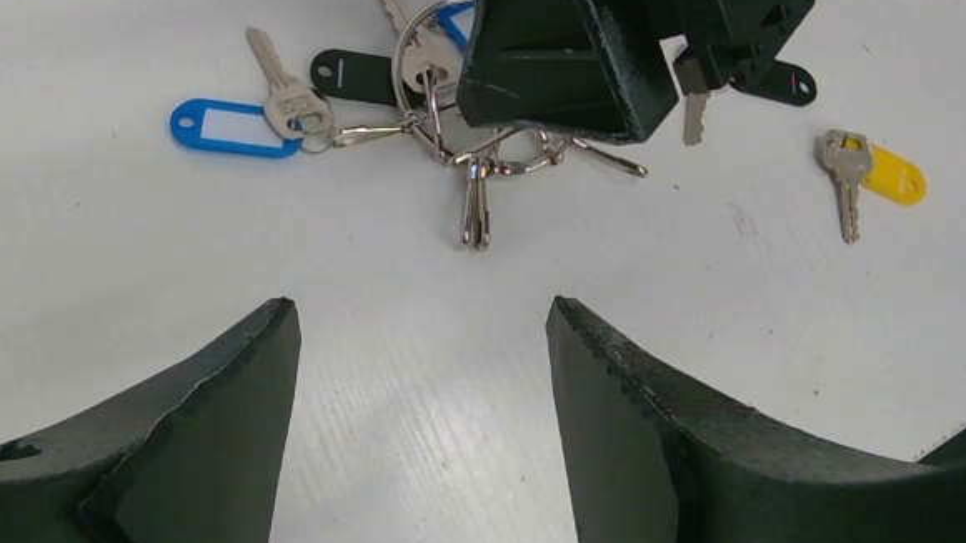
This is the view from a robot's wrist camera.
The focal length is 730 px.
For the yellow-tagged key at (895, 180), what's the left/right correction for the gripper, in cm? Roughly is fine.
right by 21 cm
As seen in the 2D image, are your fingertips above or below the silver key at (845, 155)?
below
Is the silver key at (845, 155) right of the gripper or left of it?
right
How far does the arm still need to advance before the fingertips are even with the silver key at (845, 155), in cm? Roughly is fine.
15 cm
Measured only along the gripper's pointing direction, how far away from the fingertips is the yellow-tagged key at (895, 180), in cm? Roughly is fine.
15 cm
